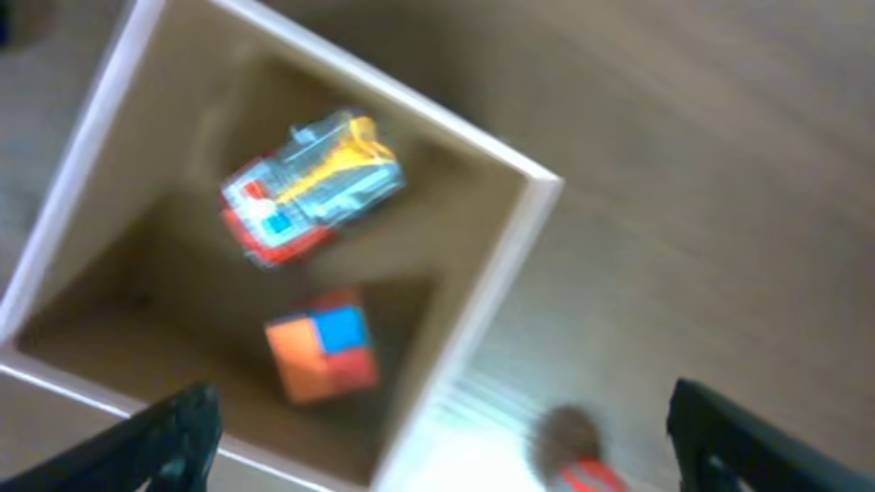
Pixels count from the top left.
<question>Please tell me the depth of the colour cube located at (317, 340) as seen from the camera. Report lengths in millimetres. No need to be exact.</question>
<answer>260 mm</answer>
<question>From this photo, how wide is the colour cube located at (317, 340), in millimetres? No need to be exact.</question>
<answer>54 mm</answer>
